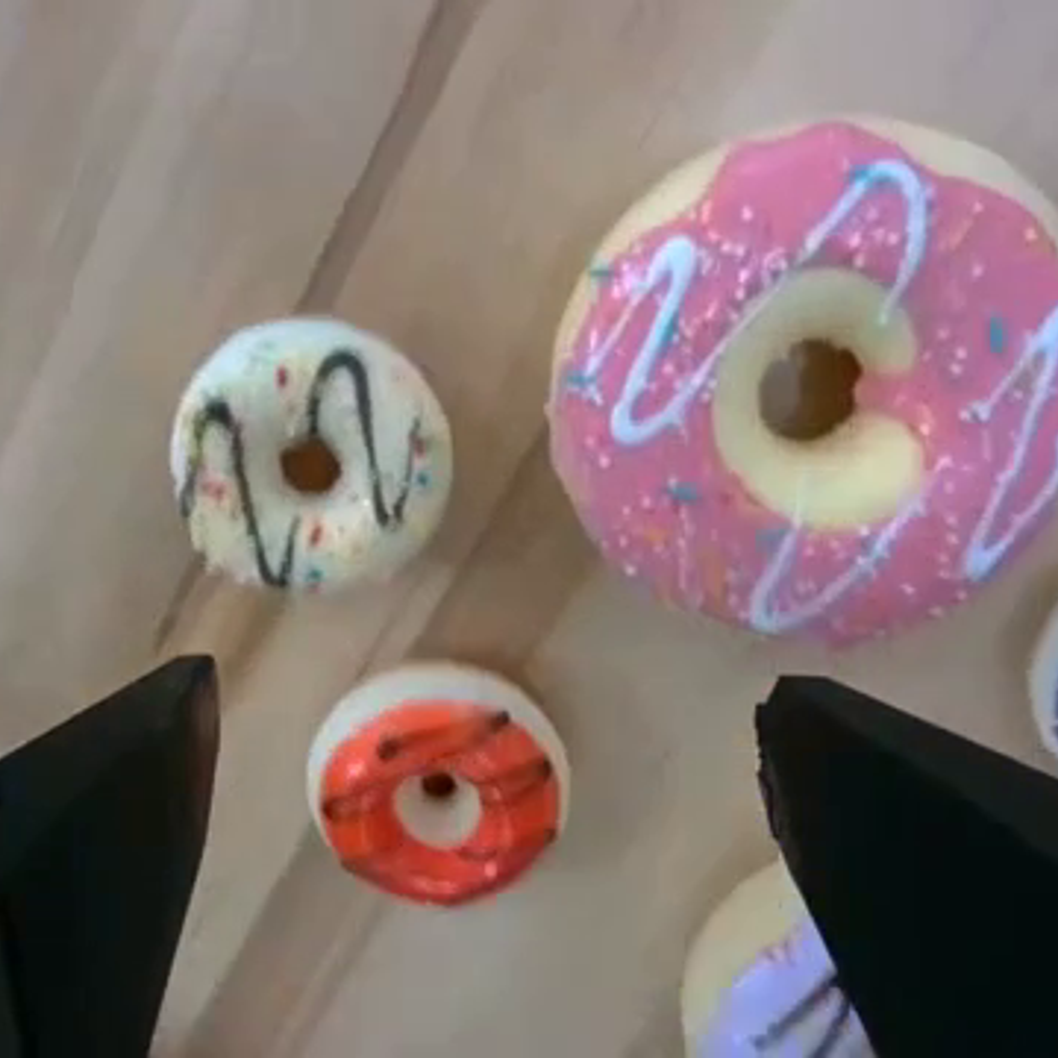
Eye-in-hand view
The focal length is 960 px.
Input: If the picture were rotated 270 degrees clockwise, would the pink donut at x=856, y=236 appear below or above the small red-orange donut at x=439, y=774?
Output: Above
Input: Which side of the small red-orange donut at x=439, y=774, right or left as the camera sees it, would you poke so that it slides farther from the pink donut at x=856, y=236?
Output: Right
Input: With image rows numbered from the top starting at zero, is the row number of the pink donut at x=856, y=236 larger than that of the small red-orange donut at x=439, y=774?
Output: No
